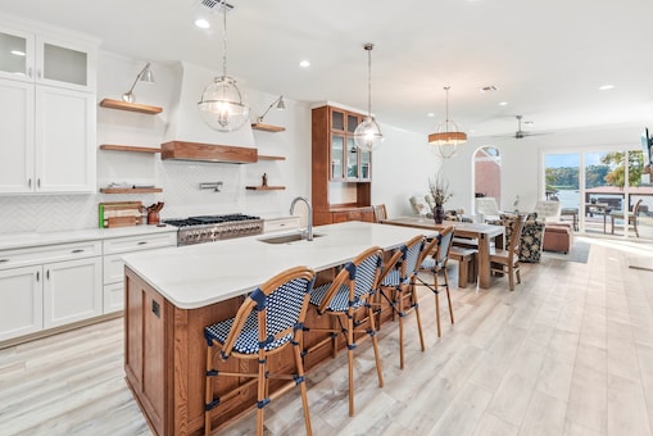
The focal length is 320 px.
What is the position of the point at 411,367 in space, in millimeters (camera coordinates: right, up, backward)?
(639, -1115, -2426)

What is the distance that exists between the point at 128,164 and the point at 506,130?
8568 millimetres

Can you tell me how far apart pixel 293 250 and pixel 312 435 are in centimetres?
113

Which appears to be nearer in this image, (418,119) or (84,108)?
(84,108)

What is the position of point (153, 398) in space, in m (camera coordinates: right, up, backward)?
(-0.94, -0.98, -1.80)

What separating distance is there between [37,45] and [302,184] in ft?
11.9

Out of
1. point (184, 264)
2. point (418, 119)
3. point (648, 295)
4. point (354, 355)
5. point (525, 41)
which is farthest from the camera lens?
point (418, 119)

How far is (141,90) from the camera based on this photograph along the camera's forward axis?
12.4ft

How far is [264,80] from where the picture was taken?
4391 millimetres

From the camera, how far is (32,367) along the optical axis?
244 cm

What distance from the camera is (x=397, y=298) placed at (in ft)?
8.77

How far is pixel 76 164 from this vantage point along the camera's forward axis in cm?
315

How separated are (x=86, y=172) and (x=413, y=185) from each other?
7.19 metres

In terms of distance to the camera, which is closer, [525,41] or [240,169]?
[525,41]

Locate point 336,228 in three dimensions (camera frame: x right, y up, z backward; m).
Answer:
(0.11, -0.11, -3.38)

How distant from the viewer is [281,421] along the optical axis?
6.18 ft

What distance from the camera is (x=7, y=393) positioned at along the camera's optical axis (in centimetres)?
215

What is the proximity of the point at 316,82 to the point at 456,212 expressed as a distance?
4321 millimetres

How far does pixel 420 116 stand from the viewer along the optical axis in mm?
6597

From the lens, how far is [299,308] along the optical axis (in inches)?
65.0

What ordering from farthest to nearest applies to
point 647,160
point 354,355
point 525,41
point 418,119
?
point 418,119
point 647,160
point 525,41
point 354,355

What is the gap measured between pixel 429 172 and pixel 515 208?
250 cm

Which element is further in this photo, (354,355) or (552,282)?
(552,282)
